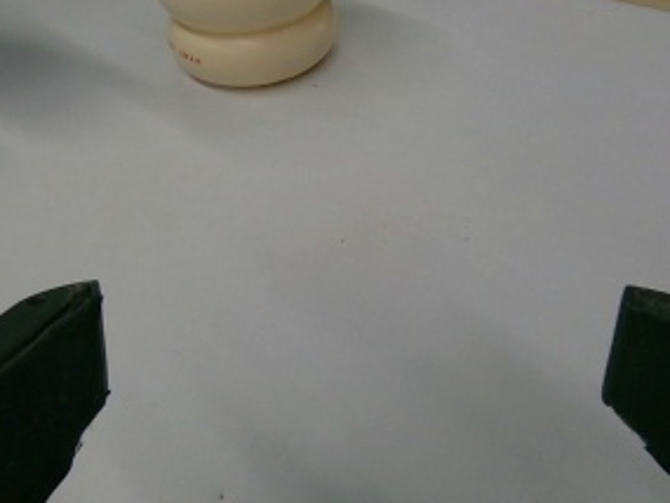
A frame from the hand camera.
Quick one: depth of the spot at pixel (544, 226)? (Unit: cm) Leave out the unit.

21.7

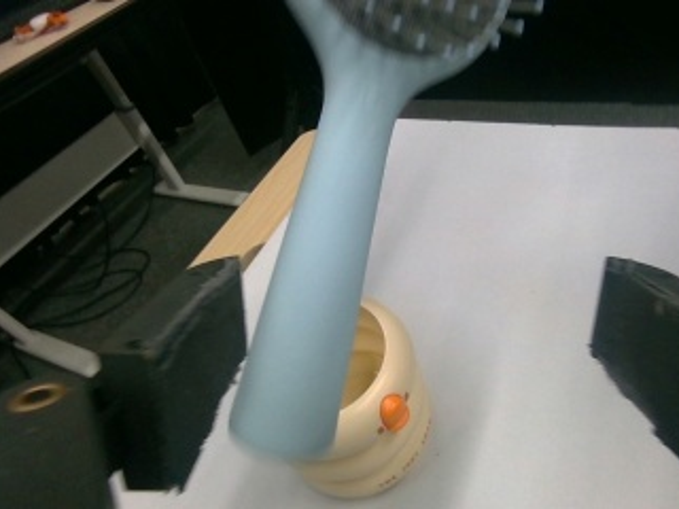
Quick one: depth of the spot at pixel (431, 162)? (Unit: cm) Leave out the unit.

52.8

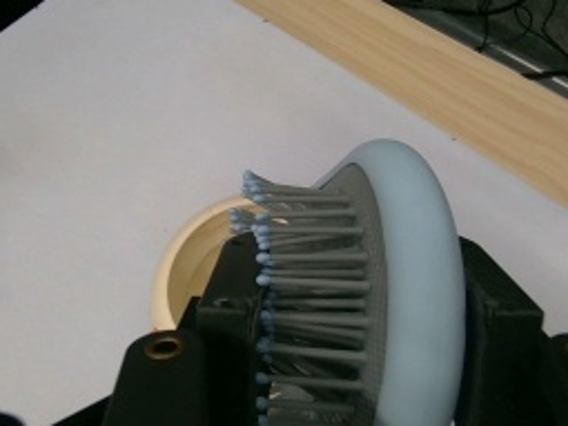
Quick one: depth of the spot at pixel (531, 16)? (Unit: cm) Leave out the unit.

129.6

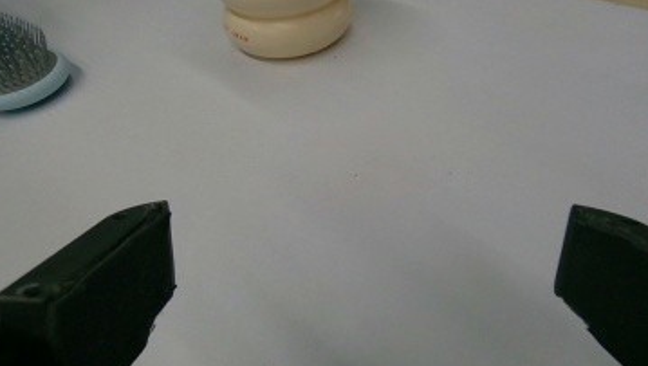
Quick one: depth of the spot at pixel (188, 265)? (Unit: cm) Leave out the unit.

18.8

